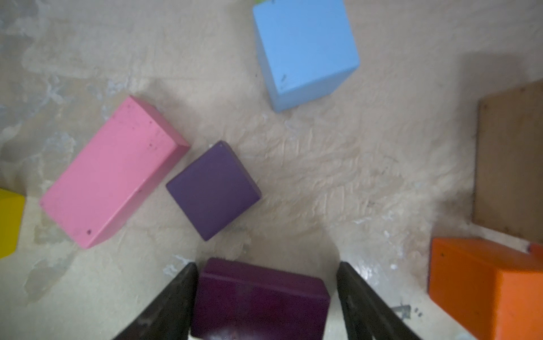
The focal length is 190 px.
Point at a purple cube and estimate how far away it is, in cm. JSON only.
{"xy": [212, 190], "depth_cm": 8.4}
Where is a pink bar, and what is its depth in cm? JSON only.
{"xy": [111, 173], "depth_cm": 8.3}
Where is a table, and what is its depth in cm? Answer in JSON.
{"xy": [323, 177], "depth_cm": 9.8}
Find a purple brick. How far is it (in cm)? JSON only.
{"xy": [258, 296], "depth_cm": 8.3}
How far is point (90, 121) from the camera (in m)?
0.098
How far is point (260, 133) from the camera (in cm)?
9.7
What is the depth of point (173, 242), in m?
0.100
